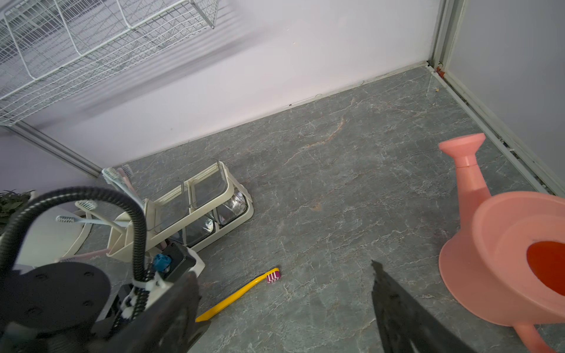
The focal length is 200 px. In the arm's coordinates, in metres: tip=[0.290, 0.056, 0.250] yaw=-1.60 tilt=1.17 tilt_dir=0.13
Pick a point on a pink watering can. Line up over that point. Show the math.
Pink watering can: pixel (489, 259)
Spot straight below the gripper: (344, 322)
Error right in the picture ~ 0.140 m
Error up in the picture ~ 0.033 m
Picture right, in the arm's axes = (cos(yaw), sin(yaw)) = (cos(-1.60), sin(-1.60)) = (-0.029, -1.000)
Picture up, in the arm's axes = (-sin(yaw), cos(yaw)) = (1.000, -0.029)
Move = error right * picture right + error up * picture up = 0.140 * (-0.029, -1.000) + 0.033 * (1.000, -0.029) = (0.029, -0.141) m
Target = tip + move = (0.290, 0.056) + (0.029, -0.141) = (0.319, -0.085) m
Distance to move = sqrt(0.029**2 + (-0.141)**2) = 0.144 m
Already lined up (within 0.02 m)? 0.144 >= 0.02, so no
